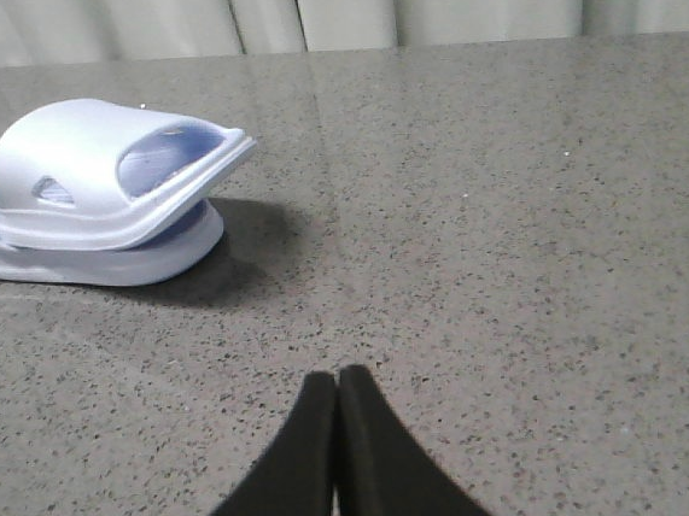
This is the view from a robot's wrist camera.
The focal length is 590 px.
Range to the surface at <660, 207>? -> It's roughly 0.323 m from the lens.
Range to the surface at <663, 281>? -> It's roughly 0.280 m from the lens.
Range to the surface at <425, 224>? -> It's roughly 0.346 m from the lens.
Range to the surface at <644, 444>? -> It's roughly 0.219 m from the lens.
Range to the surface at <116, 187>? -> It's roughly 0.268 m from the lens.
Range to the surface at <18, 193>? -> It's roughly 0.302 m from the lens.
